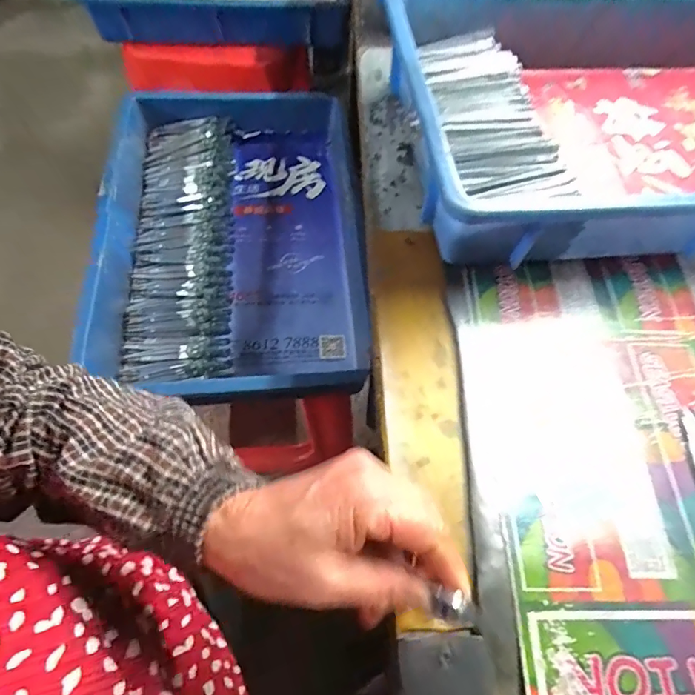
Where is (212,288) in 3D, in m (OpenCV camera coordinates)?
(-0.148, -0.064, 0.512)

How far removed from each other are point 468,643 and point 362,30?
61.5cm

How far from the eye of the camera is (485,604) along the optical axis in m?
0.268

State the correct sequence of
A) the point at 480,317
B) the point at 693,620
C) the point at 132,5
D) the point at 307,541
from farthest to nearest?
the point at 132,5
the point at 480,317
the point at 693,620
the point at 307,541

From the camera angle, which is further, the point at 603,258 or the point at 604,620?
the point at 603,258

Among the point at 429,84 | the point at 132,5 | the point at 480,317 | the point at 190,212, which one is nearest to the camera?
the point at 480,317

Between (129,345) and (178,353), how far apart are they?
63 mm

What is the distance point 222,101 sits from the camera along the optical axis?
24.27 inches

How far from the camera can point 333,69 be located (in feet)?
4.521

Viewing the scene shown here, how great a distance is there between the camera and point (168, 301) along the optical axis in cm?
51.4

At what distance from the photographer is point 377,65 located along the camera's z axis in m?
0.503

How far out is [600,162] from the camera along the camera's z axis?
1.427 ft

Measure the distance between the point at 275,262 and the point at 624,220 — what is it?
1.242 ft

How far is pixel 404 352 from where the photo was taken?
345 mm

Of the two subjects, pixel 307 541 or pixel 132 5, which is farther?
pixel 132 5

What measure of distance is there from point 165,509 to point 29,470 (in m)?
0.104

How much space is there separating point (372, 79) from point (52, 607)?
52.3cm

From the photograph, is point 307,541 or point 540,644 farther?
point 540,644

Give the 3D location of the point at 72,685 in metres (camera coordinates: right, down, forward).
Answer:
(-0.129, 0.159, 0.221)

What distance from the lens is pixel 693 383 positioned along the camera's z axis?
1.131 ft

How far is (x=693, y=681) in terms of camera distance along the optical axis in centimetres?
25.7

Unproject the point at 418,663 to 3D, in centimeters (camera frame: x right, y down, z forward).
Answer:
(3.7, 16.7, 24.7)
